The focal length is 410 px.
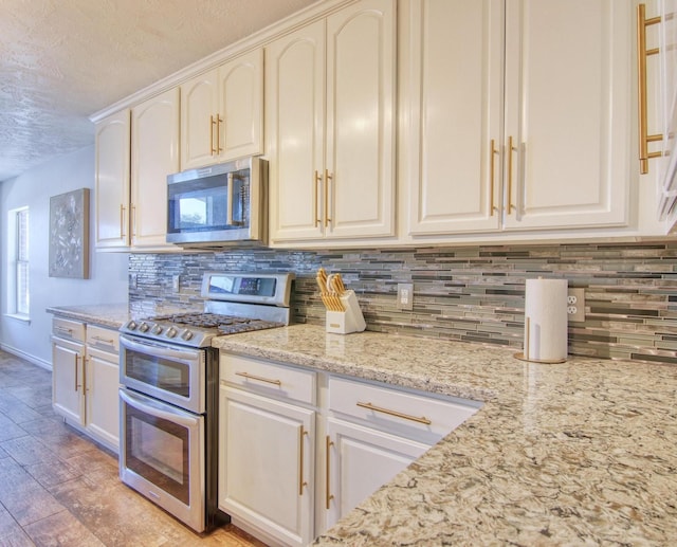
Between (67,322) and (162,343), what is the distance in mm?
1369

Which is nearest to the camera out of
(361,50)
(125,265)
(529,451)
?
(529,451)

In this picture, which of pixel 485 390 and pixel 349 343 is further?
pixel 349 343

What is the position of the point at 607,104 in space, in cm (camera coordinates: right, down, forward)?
(79, -50, 120)

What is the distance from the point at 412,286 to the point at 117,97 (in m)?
2.40

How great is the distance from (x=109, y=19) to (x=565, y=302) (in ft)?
7.50

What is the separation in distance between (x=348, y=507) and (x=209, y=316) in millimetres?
1346

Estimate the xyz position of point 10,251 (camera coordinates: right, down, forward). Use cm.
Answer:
(-443, -30, 553)

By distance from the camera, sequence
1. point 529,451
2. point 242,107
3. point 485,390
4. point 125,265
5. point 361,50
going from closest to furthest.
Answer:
point 529,451 < point 485,390 < point 361,50 < point 242,107 < point 125,265

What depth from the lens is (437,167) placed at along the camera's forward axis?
1.51 meters

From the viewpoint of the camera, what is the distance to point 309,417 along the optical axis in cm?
151

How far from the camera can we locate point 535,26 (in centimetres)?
131

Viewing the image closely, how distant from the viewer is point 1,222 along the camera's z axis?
5.62 m

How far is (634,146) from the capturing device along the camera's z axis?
1172mm

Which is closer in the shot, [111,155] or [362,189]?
[362,189]

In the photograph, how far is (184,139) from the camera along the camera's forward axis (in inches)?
95.5

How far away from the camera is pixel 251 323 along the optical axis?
2150 millimetres

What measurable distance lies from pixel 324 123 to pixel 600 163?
42.8 inches

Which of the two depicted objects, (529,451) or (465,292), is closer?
(529,451)

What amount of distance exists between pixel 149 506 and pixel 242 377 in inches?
38.0

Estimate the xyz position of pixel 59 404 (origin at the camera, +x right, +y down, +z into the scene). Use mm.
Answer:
(-2031, 956, 2988)

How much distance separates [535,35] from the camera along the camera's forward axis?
1.31m

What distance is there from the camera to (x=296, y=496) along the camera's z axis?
1.54m
